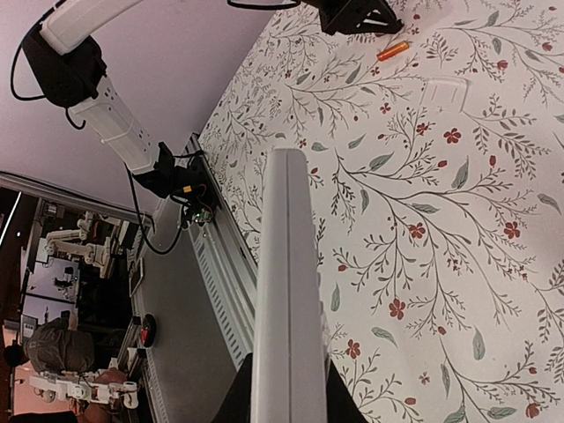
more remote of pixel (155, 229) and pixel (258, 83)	pixel (155, 229)
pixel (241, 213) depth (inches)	19.1
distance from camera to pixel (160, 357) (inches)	24.2
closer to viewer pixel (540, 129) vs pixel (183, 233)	pixel (540, 129)
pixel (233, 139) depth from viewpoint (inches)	22.6
